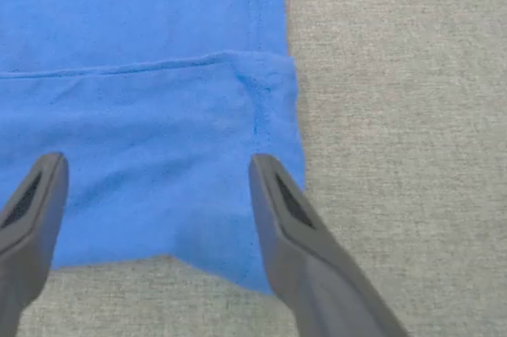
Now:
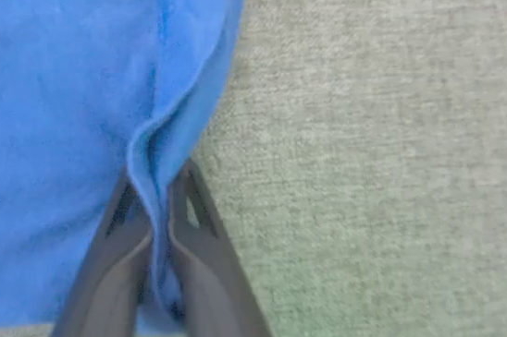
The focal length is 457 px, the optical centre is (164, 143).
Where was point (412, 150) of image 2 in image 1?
[377, 210]
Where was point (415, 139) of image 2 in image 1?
[379, 204]
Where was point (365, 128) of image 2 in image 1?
[348, 195]
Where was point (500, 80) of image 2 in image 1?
[434, 174]
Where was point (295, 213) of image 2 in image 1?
hidden
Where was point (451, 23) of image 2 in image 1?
[400, 140]
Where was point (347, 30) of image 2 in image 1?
[336, 141]
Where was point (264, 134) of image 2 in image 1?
hidden
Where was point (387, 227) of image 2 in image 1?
[363, 254]
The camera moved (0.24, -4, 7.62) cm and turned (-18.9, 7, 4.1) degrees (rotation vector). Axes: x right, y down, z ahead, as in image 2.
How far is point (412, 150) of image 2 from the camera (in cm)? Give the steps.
Match in image 1: (377, 210)
Lens distortion: small
Corrected for the turn = (377, 210) rotated by (18.9, -7, -4.1) degrees = (313, 45)
Parallax in y = 45 − 150 = -105 px
Pixels from centre = 45 − 143 = -98 px
Depth = (focal length × move down − pixels from centre × move ahead) ÷ parallax = (457 × (-4) − (-98) × 7.62) ÷ (-105) = (-1828 − (-746.76)) ÷ (-105) = -1081.24 ÷ (-105) = 10.3 cm
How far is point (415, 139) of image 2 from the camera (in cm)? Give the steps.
Match in image 1: (379, 204)
Lens distortion: small
Corrected for the turn = (379, 204) rotated by (18.9, -7, -4.1) degrees = (315, 39)
Parallax in x = 315 − 415 = -100 px
Pixels from centre = 315 − 164 = 151 px
Depth = (focal length × move right − pixels from centre × move ahead) ÷ parallax = (457 × 0.24 − 151 × 7.62) ÷ (-100) = (109.68 − 1150.62) ÷ (-100) = -1040.94 ÷ (-100) = 10.4 cm
